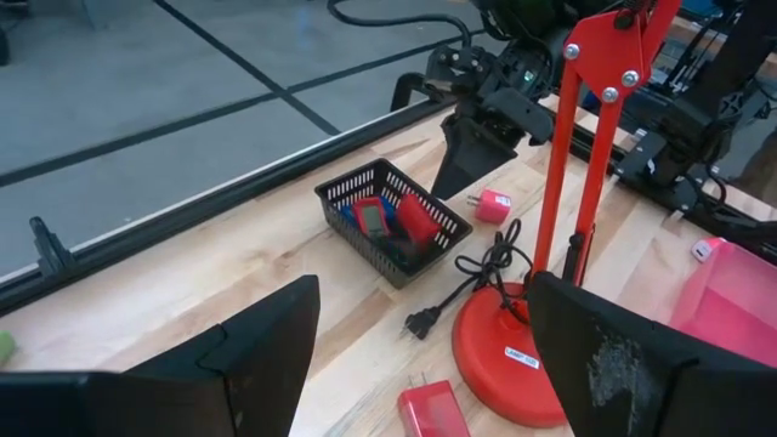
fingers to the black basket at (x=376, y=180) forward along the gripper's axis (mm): 413
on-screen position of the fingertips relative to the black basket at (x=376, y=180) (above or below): below
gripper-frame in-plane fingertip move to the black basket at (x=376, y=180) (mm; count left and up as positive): 30, -70
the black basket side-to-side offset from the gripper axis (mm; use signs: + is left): 30
